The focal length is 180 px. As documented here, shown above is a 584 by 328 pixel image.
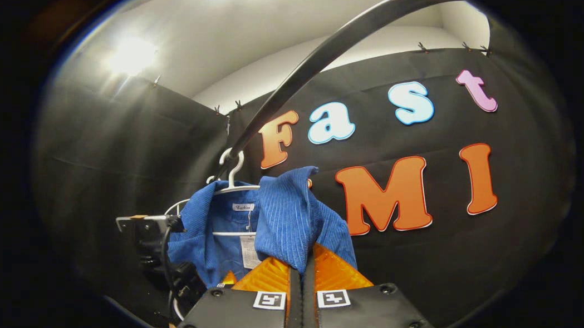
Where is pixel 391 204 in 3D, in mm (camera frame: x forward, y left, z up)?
(535, -338, -159)

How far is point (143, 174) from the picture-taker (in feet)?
2.528

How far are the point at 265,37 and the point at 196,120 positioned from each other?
125.1cm

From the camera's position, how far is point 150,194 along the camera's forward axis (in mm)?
760

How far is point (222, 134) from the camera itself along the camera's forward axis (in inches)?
42.52

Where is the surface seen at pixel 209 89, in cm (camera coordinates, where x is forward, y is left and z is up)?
(213.1, 116.0, 118.5)

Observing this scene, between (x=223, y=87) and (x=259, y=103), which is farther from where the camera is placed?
(x=223, y=87)

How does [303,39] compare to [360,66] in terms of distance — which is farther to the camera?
[303,39]

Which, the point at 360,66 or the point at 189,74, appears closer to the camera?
the point at 360,66

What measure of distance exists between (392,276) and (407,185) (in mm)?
399

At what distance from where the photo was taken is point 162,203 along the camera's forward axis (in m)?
0.781

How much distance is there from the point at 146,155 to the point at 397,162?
4.140ft

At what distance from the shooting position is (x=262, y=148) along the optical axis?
918mm

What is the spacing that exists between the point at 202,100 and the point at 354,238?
2.492m

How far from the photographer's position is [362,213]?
1.927ft

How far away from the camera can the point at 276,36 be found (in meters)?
1.375

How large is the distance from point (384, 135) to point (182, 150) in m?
1.039

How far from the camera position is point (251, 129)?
0.242 metres

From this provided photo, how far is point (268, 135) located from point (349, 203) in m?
0.560

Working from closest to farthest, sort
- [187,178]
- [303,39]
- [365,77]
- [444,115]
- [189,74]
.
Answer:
1. [444,115]
2. [365,77]
3. [187,178]
4. [303,39]
5. [189,74]

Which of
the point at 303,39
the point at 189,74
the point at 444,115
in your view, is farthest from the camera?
the point at 189,74

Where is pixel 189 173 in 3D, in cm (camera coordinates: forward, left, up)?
(90.5, 58.3, -5.8)

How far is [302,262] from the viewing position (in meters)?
0.101
